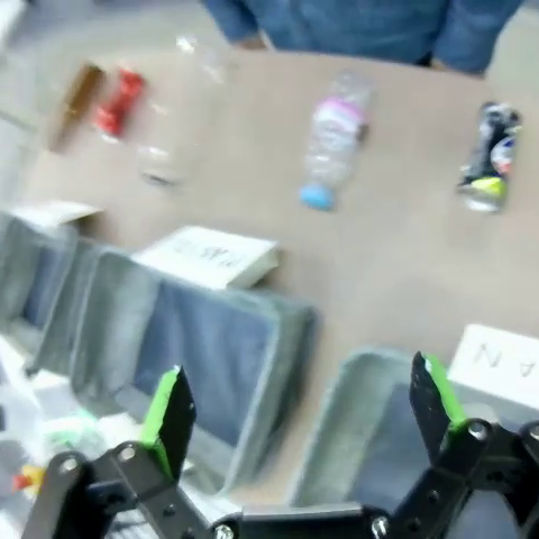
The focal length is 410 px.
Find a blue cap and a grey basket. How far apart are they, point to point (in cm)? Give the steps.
Blue cap: pixel (314, 195), depth ≈ 45.7 cm
Grey basket: pixel (237, 341), depth ≈ 49.3 cm
Offset in the image plane ≈ 19.3 cm
Depth offset = 49.3 − 45.7 = 3.6 cm
Total distance = √(offset in the image plane² + depth offset²) = √(19.3² + 3.6²) = 19.6 cm
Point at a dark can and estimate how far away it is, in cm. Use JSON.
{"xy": [482, 188], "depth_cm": 36.6}
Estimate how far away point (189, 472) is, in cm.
42.0
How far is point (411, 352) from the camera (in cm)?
41.4
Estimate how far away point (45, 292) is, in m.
0.668
